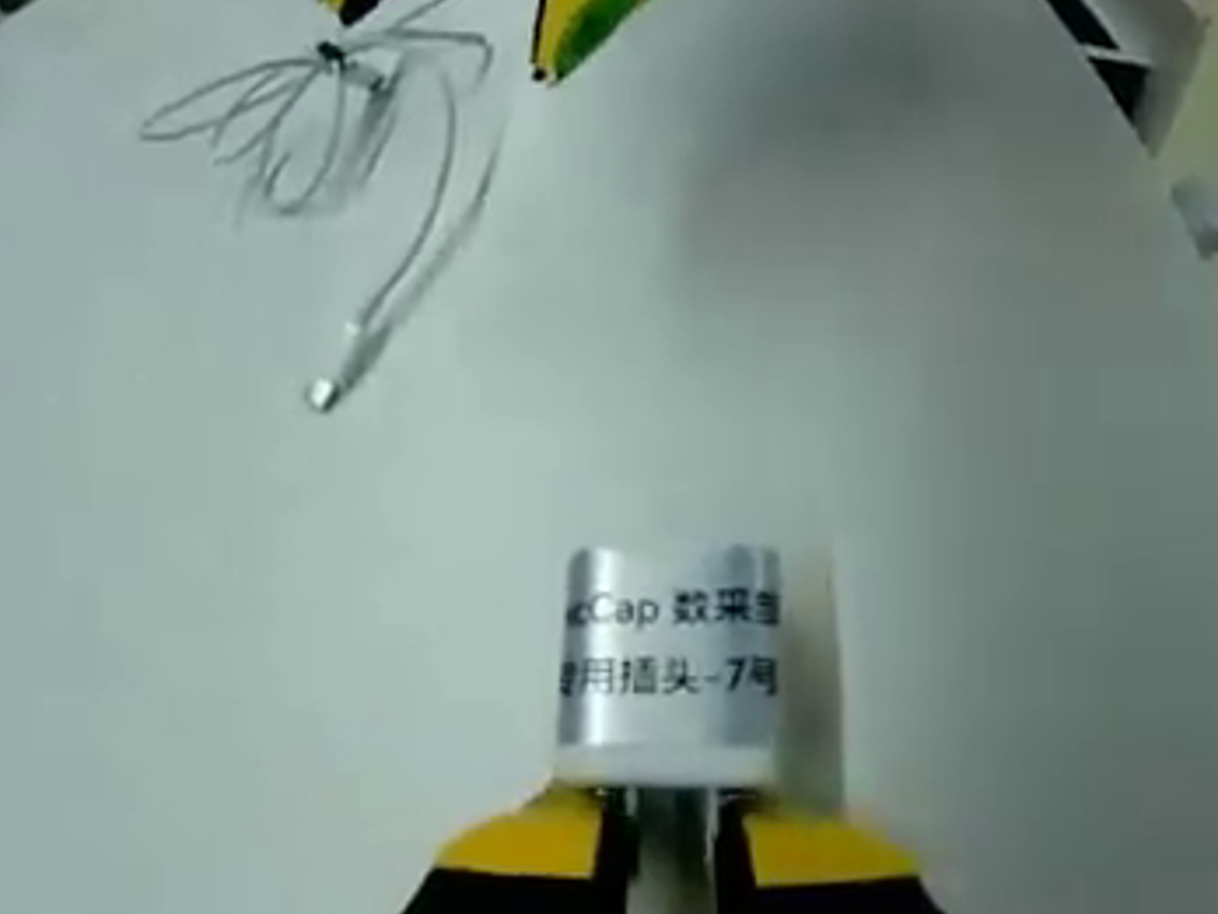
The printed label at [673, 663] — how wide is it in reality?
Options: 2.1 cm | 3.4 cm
3.4 cm
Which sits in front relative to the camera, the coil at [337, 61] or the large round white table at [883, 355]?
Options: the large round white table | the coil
the large round white table
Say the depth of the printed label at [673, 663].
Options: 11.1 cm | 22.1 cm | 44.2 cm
11.1 cm
